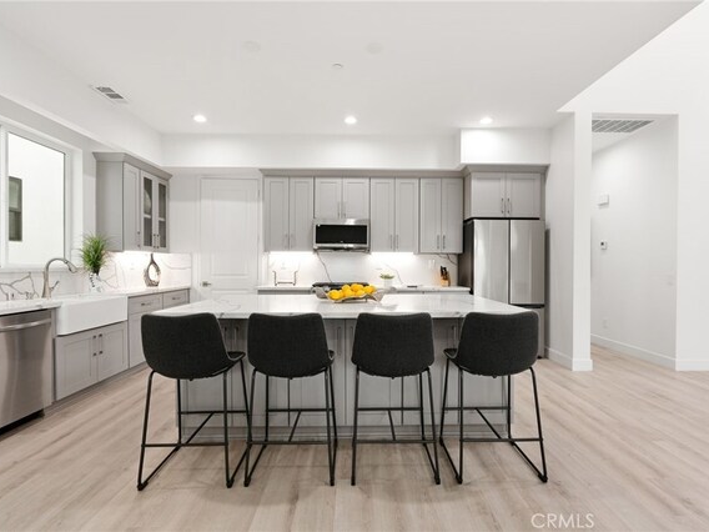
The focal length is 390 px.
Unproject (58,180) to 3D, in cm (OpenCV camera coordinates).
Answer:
(-332, -96, 442)

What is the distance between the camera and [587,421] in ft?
10.1

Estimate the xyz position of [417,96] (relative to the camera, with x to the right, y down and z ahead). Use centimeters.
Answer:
(65, -173, 399)

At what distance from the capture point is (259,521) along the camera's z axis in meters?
1.91

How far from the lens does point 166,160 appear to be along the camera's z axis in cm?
532

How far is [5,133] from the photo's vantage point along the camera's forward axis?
3.66 m

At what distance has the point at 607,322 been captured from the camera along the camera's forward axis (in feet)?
18.8

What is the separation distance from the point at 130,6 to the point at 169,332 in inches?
86.0

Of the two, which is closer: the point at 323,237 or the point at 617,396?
the point at 617,396

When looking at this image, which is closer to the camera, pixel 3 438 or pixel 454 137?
pixel 3 438

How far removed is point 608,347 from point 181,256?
6477 mm

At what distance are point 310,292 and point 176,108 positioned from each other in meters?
2.68

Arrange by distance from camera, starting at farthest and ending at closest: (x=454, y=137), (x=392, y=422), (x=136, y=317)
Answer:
(x=454, y=137), (x=136, y=317), (x=392, y=422)

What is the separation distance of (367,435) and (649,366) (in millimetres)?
4014

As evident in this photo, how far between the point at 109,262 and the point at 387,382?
3.95 metres

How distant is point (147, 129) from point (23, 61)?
73.6 inches

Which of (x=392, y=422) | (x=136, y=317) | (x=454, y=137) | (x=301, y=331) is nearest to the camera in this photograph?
(x=301, y=331)

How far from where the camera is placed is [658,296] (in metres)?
4.80

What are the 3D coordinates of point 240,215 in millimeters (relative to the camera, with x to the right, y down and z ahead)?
(-1715, -759, 5896)

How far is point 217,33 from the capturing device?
2.90 meters

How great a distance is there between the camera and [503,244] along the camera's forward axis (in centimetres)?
501

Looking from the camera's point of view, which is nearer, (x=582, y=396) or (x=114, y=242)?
(x=582, y=396)

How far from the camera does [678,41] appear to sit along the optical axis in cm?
451
